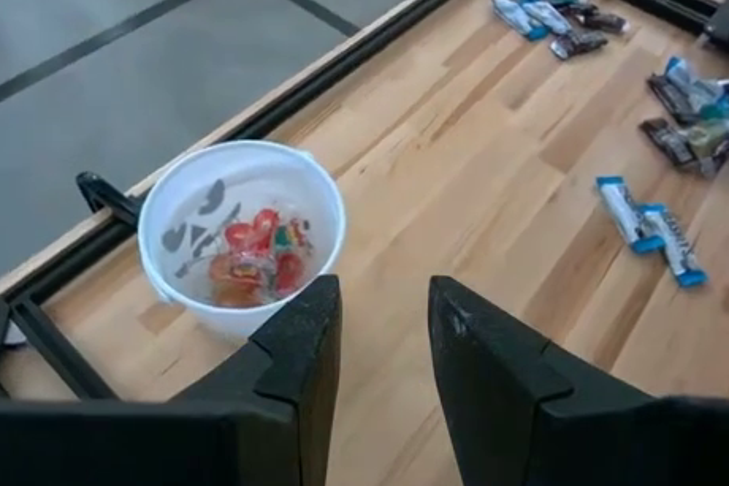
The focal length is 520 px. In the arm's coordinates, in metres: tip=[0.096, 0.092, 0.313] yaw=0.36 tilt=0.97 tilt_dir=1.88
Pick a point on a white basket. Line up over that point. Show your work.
White basket: at (241, 235)
Spot straight below the gripper: below the picture
Offset right in the picture ≈ -0.078 m
Offset up in the picture ≈ 0.194 m
Picture right, in the arm's axes = (cos(yaw), sin(yaw)) = (cos(0.36), sin(0.36)) = (0.936, 0.352)
Picture up, in the arm's axes = (-sin(yaw), cos(yaw)) = (-0.352, 0.936)
Move = offset right × picture right + offset up × picture up = -0.078 × (0.936, 0.352) + 0.194 × (-0.352, 0.936) = (-0.141, 0.154) m
Target = tip + move = (0.096, 0.092) + (-0.141, 0.154) = (-0.045, 0.246) m
Distance to move = √((-0.141)² + 0.154²) = 0.209 m
Lined up before the move (within 0.02 m)? 0.209 ≥ 0.02, so no
